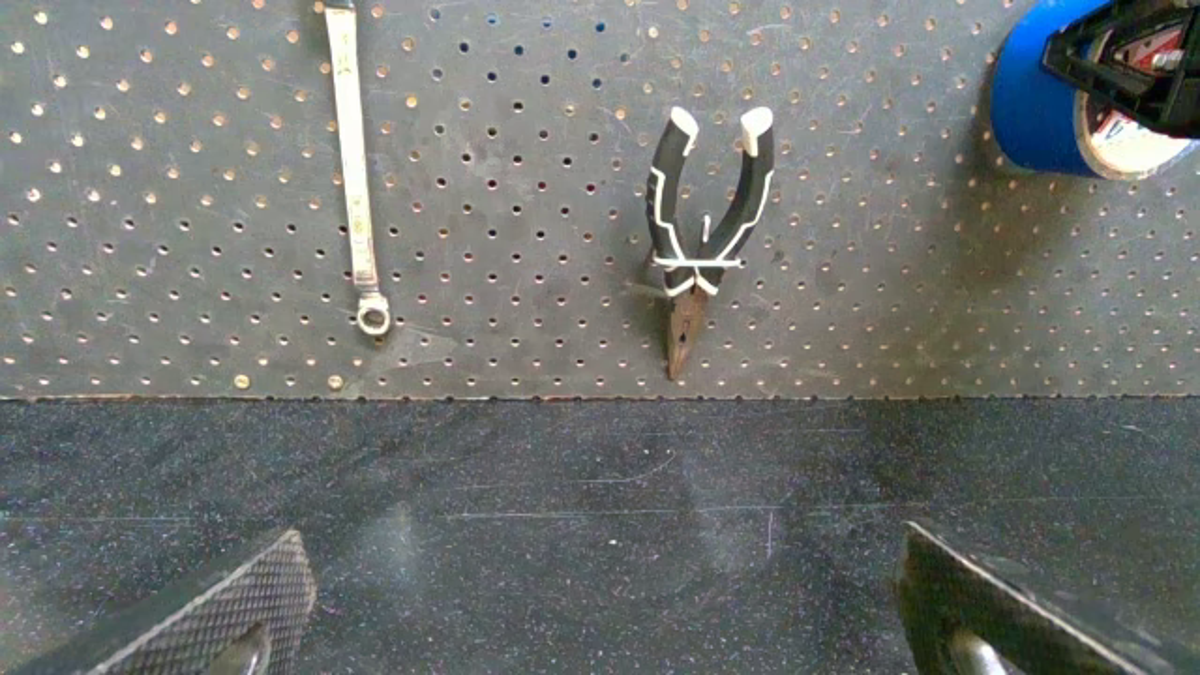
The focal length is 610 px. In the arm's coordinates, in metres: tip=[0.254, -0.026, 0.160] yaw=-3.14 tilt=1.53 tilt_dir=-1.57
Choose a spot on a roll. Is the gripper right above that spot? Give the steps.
Roll: at (1050, 94)
Spot straight below the gripper: below the image
Gap right in the image ≈ 0.203 m
Gap up in the image ≈ 0.259 m
Image right, in the arm's axes = (cos(yaw), sin(yaw)) = (cos(-3.14), sin(-3.14)) = (-1.000, -0.002)
Image up, in the arm's axes = (-sin(yaw), cos(yaw)) = (0.002, -1.000)
Move = gap right · image right + gap up · image up = 0.203 · (-1.000, -0.002) + 0.259 · (0.002, -1.000) = (-0.202, -0.259) m
New position = tip + move = (0.254, -0.026) + (-0.202, -0.259) = (0.052, -0.285) m
Length of the move = √((-0.202)² + (-0.259)²) = 0.328 m
Lined up (within 0.02 m)? 0.328 ≥ 0.02, so no
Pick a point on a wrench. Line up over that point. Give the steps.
Wrench: at (353, 169)
Spot straight below the gripper: below the image
Gap right in the image ≈ -0.133 m
Gap up in the image ≈ 0.233 m
Image right, in the arm's axes = (cos(yaw), sin(yaw)) = (cos(-3.14), sin(-3.14)) = (-1.000, -0.002)
Image up, in the arm's axes = (-sin(yaw), cos(yaw)) = (0.002, -1.000)
Move = gap right · image right + gap up · image up = -0.133 · (-1.000, -0.002) + 0.233 · (0.002, -1.000) = (0.133, -0.233) m
New position = tip + move = (0.254, -0.026) + (0.133, -0.233) = (0.387, -0.259) m
Length of the move = √(0.133² + (-0.233)²) = 0.268 m
Lined up before the move (within 0.02 m)? 0.268 ≥ 0.02, so no
